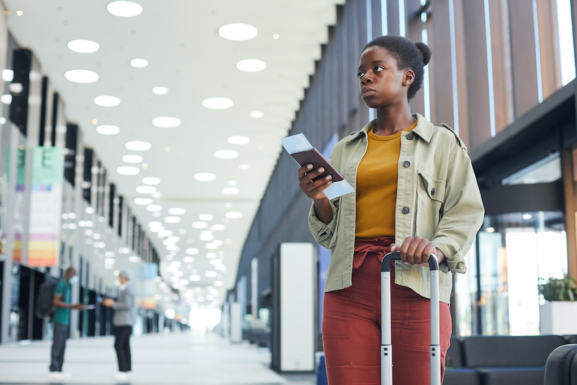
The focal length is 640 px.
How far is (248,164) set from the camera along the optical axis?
81.7 ft

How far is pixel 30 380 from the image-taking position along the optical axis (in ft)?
27.1

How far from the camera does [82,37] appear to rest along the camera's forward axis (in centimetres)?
1407

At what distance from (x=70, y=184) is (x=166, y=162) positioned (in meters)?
4.03

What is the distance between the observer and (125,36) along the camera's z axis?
551 inches

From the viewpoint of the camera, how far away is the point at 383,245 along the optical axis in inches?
82.0

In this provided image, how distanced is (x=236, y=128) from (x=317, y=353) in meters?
14.7

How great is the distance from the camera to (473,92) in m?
8.15

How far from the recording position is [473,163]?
858 centimetres

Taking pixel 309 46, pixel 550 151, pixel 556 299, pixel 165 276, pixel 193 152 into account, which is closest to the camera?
pixel 556 299

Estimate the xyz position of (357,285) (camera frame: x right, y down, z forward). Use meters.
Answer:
(0.22, 0.30, 2.06)

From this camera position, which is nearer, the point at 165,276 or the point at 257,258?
the point at 257,258

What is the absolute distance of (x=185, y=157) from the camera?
23922 millimetres

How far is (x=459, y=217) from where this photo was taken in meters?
2.04

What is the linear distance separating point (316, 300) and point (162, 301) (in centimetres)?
5145

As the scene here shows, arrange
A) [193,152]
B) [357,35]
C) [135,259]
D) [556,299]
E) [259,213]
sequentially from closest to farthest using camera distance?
[556,299] < [357,35] < [193,152] < [259,213] < [135,259]

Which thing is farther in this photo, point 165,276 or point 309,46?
point 165,276

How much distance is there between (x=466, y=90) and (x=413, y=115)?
20.7 ft

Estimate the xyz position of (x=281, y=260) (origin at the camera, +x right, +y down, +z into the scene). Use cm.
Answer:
(-12, 112, 1043)

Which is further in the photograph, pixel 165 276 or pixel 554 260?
pixel 165 276

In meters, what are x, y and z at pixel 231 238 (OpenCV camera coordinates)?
(-3.90, 3.13, 43.62)

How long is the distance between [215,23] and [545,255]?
840 cm

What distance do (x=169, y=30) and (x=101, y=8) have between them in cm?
157
